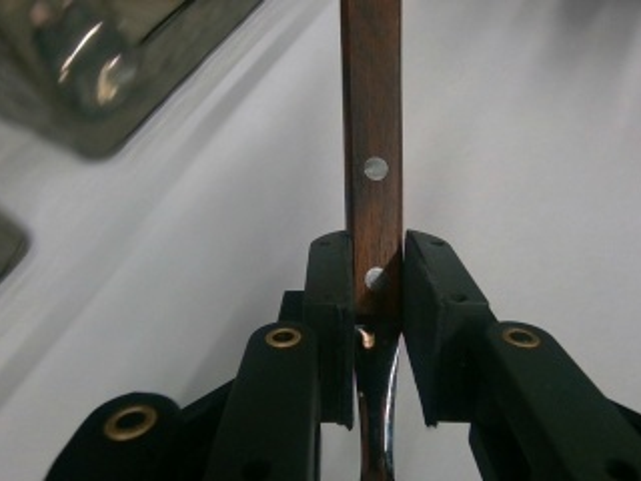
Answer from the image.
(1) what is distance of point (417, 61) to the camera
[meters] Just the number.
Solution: 0.220
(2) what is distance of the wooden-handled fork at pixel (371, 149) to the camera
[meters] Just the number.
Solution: 0.092
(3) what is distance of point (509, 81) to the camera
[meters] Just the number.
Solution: 0.216
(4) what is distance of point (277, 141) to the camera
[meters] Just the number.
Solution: 0.191
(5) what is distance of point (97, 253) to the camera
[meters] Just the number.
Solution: 0.163
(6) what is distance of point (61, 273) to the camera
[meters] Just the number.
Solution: 0.159
